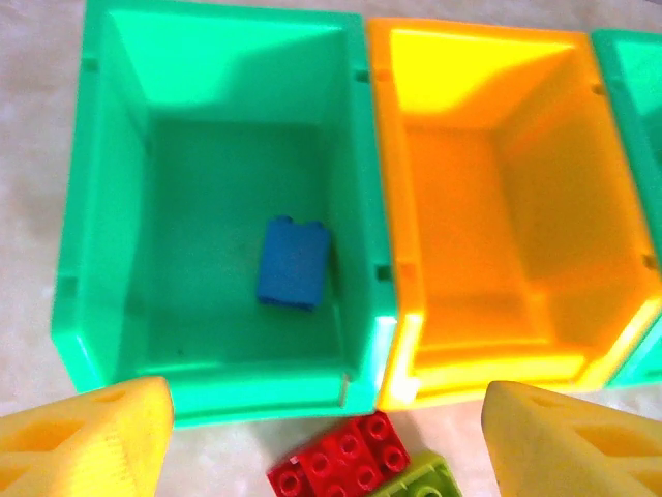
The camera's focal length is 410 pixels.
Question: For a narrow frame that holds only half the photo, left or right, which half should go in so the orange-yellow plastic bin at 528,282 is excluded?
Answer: Left.

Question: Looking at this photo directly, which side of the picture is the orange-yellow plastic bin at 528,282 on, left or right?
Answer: Right.

